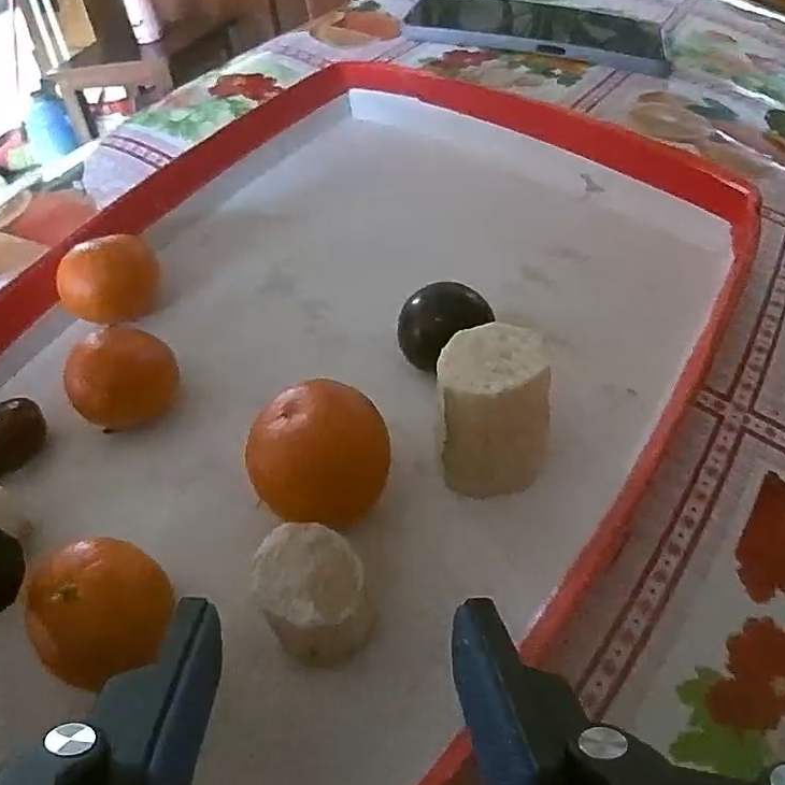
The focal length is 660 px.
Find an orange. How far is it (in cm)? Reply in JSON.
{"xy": [318, 453], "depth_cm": 15.0}
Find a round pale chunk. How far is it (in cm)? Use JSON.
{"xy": [307, 574], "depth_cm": 13.8}
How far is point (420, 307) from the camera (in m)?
0.184
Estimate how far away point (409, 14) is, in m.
0.353
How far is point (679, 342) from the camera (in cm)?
18.9
